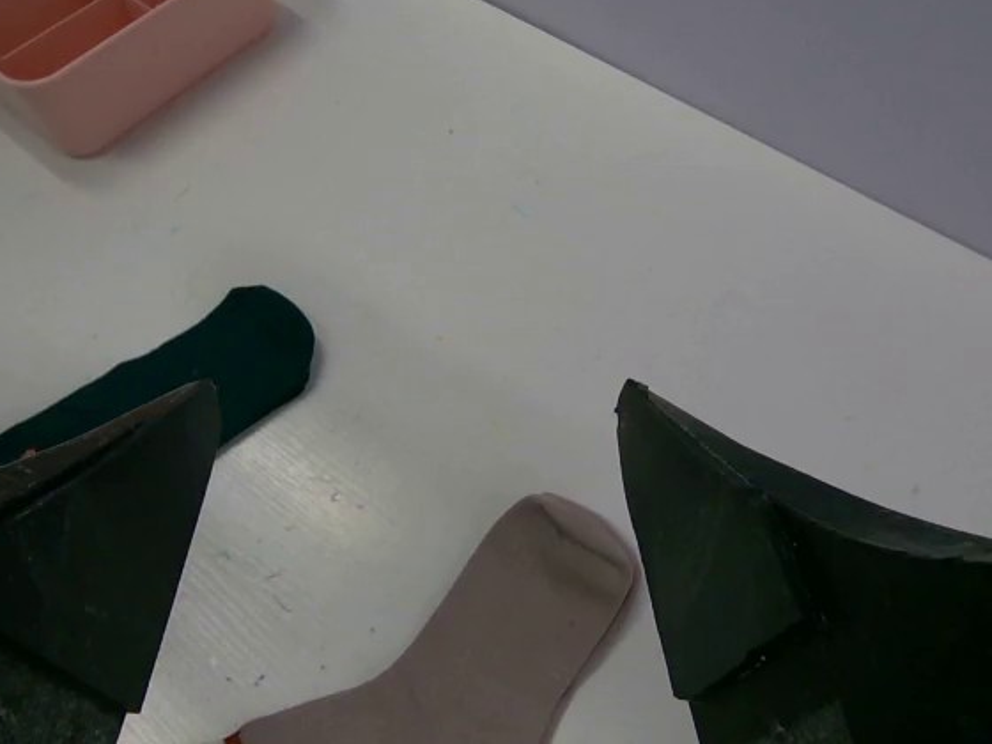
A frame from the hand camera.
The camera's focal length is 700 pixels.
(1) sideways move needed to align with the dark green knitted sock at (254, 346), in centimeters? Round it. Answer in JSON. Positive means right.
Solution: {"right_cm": -11}
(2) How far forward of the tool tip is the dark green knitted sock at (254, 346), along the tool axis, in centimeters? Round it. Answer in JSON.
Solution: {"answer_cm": 19}
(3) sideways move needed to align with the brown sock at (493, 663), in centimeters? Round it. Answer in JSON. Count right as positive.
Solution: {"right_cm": 3}
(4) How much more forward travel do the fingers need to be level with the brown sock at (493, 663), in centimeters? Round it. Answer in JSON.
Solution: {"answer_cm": 1}
